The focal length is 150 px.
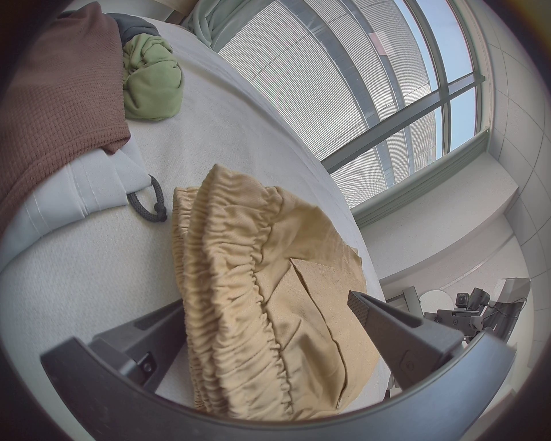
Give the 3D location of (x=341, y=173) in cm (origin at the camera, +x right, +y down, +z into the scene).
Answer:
(68.5, -48.3, 142.1)

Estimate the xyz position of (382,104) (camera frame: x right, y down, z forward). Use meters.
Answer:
(0.942, -1.022, 0.911)

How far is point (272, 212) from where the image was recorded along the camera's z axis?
0.212 ft

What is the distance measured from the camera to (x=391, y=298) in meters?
1.734

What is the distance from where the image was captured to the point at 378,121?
1.045m

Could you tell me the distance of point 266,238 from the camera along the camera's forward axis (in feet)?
0.221

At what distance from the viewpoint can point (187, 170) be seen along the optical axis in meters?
0.110

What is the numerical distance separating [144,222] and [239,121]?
9.81 inches

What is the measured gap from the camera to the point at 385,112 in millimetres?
971

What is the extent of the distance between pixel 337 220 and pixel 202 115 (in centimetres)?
45.7

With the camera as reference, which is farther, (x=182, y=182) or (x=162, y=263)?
(x=182, y=182)

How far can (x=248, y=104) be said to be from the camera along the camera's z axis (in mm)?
331

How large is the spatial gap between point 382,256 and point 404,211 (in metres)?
0.690

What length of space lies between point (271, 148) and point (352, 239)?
0.512m

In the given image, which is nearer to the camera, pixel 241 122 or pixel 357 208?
pixel 241 122

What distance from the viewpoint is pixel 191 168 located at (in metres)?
0.113

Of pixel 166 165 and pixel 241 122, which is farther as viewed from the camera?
pixel 241 122

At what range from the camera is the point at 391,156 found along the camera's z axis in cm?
125.3

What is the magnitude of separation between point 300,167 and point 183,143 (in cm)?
33.0

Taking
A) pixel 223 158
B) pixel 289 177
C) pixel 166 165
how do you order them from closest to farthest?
pixel 166 165, pixel 223 158, pixel 289 177

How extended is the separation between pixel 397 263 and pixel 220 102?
2208mm

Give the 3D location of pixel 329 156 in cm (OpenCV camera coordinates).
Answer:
(53.7, -63.2, 134.6)

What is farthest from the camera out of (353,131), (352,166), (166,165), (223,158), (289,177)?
(352,166)
